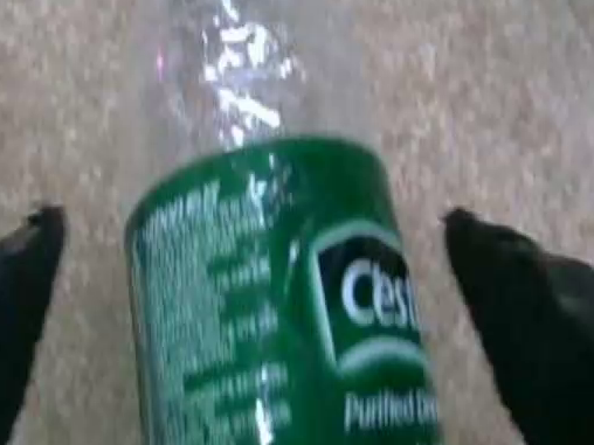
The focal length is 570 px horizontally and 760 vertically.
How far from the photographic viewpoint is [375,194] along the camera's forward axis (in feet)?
0.362

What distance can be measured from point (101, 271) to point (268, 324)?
0.228 feet

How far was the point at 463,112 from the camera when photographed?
0.186 metres

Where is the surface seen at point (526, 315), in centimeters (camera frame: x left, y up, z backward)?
(-4.0, -1.3, -10.9)

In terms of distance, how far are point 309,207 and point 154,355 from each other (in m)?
0.033

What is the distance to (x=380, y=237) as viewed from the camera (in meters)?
0.107

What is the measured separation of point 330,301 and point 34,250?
5.7 cm

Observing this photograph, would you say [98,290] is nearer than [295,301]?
No

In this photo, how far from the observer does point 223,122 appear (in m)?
0.106

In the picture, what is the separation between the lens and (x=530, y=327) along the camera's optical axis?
107 mm

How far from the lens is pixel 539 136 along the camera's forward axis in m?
0.191

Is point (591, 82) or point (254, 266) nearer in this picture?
point (254, 266)

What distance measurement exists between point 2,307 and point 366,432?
62 mm

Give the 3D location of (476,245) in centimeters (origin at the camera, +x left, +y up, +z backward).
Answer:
(-3.6, -0.4, -12.5)

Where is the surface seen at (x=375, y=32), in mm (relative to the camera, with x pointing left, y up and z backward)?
(-24, 45, -185)

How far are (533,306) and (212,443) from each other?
2.34 inches

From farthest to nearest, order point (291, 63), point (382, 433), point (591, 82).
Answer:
1. point (591, 82)
2. point (291, 63)
3. point (382, 433)

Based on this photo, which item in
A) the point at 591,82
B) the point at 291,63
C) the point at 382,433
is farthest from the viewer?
the point at 591,82

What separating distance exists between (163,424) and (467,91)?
0.133 metres

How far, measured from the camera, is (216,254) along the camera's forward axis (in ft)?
0.315

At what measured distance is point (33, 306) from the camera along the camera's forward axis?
0.337 ft

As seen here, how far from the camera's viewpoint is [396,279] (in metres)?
0.106
